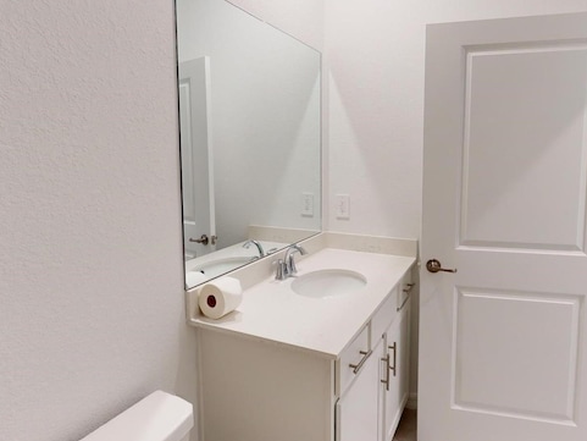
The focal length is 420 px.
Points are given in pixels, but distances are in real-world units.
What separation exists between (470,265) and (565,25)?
1.05 meters

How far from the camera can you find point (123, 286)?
1176 mm

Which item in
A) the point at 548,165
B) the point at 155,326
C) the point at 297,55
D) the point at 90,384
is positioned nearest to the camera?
the point at 90,384

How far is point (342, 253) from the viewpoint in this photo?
2338 millimetres

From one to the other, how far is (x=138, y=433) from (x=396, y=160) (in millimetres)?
1705

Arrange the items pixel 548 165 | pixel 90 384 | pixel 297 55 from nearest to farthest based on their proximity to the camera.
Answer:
pixel 90 384 → pixel 548 165 → pixel 297 55

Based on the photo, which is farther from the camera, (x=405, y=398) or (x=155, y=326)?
(x=405, y=398)

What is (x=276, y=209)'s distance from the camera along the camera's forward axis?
204 cm

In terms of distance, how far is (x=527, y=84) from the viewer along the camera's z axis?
167 cm

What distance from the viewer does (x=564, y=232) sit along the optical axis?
1709 mm

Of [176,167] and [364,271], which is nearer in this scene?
[176,167]

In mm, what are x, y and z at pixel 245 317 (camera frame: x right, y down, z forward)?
(-155, 320, 1438)

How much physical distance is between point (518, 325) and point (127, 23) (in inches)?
73.6

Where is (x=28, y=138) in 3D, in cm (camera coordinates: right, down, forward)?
(-55, -17, 91)

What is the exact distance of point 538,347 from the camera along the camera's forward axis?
1.82 metres

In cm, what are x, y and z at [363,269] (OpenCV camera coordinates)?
(33, 23, 201)

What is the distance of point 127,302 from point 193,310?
0.90 ft

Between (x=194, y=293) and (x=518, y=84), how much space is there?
1.51m

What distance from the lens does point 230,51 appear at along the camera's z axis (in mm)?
1616

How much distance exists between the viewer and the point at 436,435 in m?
2.02

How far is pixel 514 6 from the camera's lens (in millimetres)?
1939

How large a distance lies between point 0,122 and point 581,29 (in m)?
1.94
